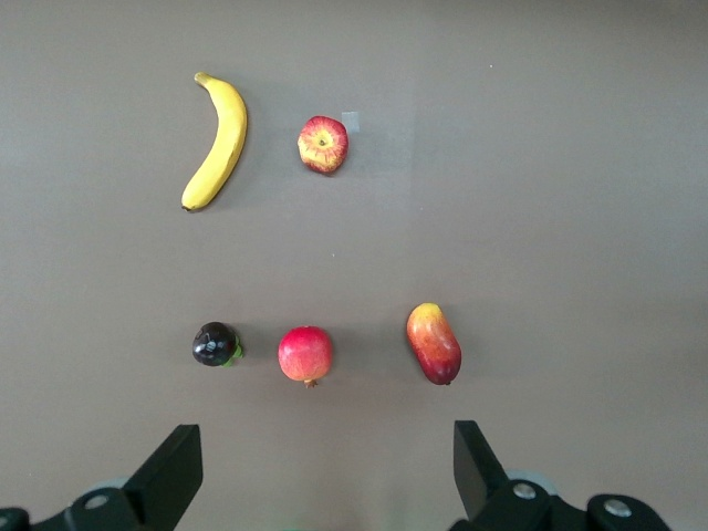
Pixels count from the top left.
Confirm or deny: the red apple at (323, 141) is wider than 100 mm. Write 1 for yes and 0 for no.
=> 0
Say how far the banana at (215, 170) is from the red apple at (323, 141). A rough figure will do.
=> It's about 158 mm.
